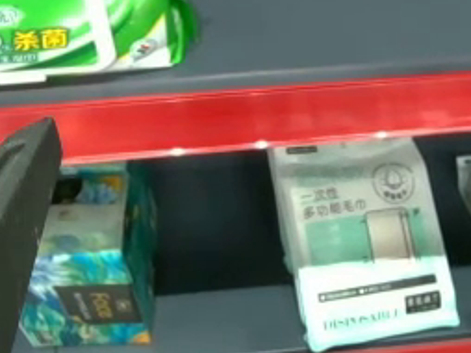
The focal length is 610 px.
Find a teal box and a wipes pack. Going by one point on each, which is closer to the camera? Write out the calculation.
Teal box: at (89, 298), depth ≈ 62.1 cm
Wipes pack: at (360, 233), depth ≈ 68.9 cm
Comparison: 62.1 < 68.9
Closer: teal box
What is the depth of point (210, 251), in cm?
78.4
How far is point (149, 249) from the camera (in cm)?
71.6
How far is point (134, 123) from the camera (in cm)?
37.3
